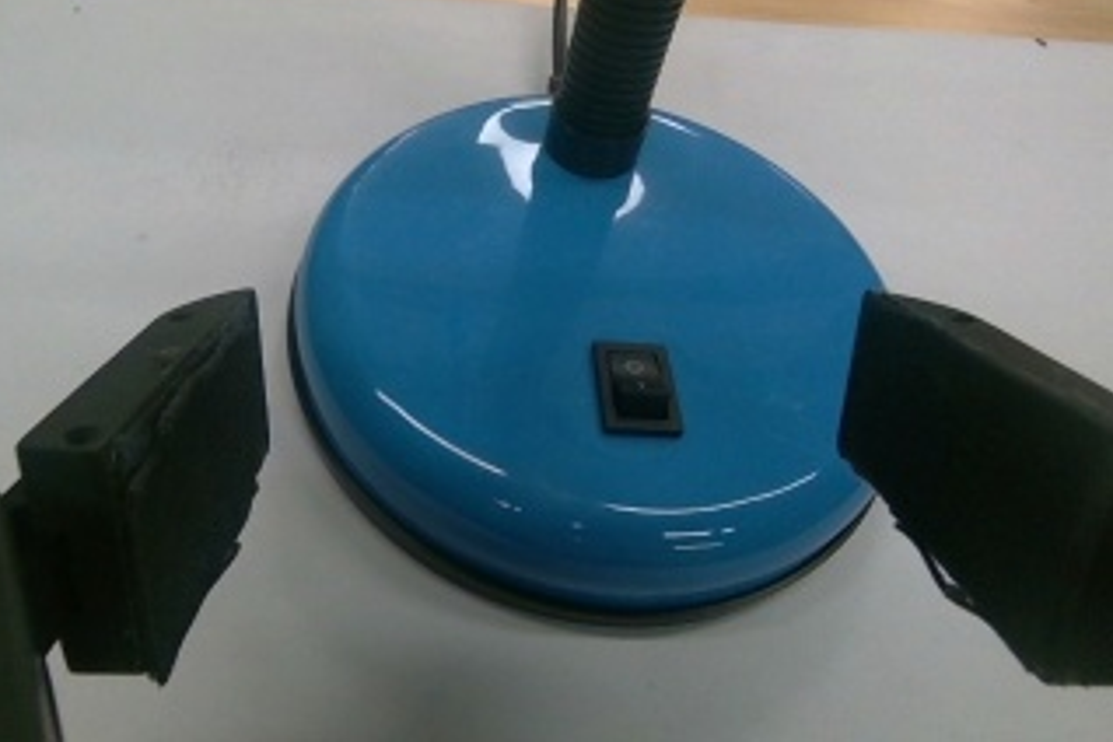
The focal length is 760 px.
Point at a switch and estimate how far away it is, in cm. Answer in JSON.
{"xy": [631, 369], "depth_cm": 15.0}
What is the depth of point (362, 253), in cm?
16.6
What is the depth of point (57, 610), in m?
0.067
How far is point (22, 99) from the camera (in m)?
0.225
